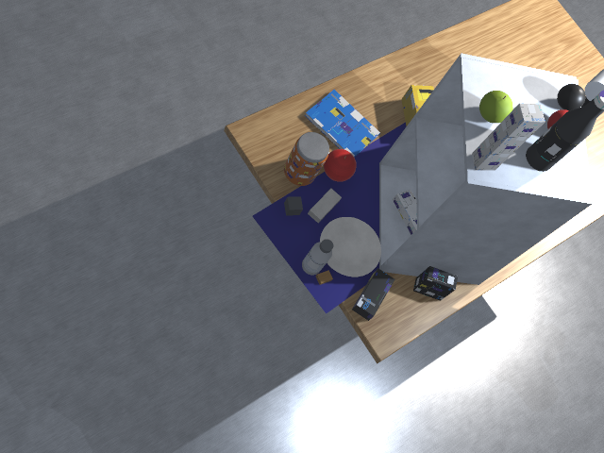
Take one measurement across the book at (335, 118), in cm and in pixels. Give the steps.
Real size ≈ 17.3 cm
Opposite edges: (318, 102), (365, 146)
Apparent size = sqrt((365 - 318)^2 + (146 - 102)^2) = 64 px
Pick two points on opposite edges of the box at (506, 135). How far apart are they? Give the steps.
Real size ≈ 5.6 cm
Opposite edges: (497, 126), (518, 147)
Apparent size = sqrt((518 - 497)^2 + (147 - 126)^2) = 30 px
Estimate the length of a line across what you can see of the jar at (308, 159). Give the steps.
Real size ≈ 8.3 cm
Opposite edges: (291, 150), (321, 166)
Apparent size = sqrt((321 - 291)^2 + (166 - 150)^2) = 34 px
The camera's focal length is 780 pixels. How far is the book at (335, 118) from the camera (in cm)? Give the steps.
Depth = focal length * real size / apparent size = 780 * 17.3 / 64 = 210.8 cm
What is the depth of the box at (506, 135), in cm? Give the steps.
Depth = focal length * real size / apparent size = 780 * 5.6 / 30 = 145.6 cm
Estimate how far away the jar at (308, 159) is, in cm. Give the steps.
Depth = focal length * real size / apparent size = 780 * 8.3 / 34 = 190.4 cm
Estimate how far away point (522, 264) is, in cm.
208.5
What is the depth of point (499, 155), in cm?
148.9
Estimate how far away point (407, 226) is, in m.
2.022
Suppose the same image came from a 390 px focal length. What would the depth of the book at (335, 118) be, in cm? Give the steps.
Depth = focal length * real size / apparent size = 390 * 17.3 / 64 = 105.4 cm
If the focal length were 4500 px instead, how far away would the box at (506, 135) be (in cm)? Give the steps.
Depth = focal length * real size / apparent size = 4500 * 5.6 / 30 = 840.0 cm
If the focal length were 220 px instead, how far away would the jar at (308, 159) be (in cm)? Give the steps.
Depth = focal length * real size / apparent size = 220 * 8.3 / 34 = 53.7 cm
